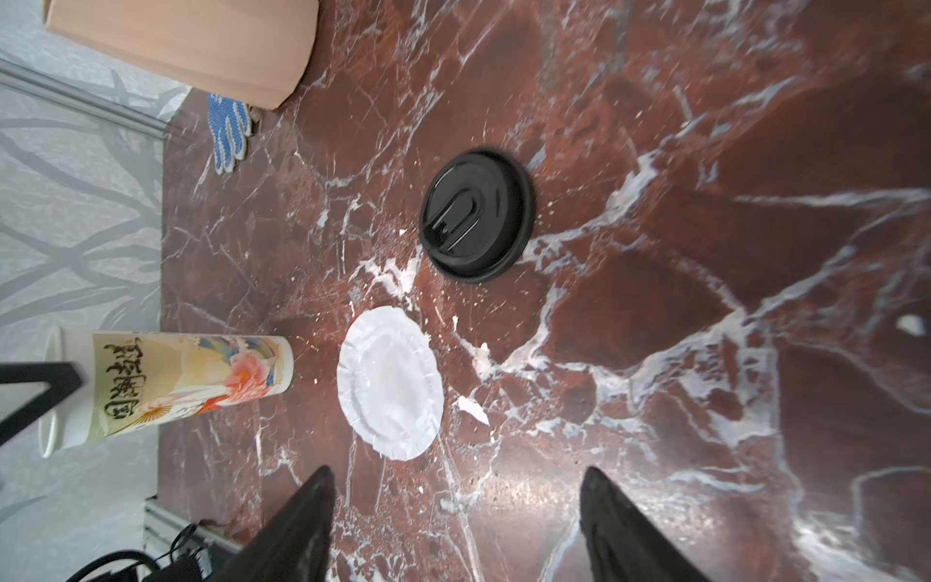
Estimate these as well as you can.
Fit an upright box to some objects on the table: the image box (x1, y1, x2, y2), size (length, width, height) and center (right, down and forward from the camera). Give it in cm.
- black plastic cup lid: [419, 148, 534, 283], [7.7, 7.7, 2.1], [0.8, -4.8, 22.6] cm

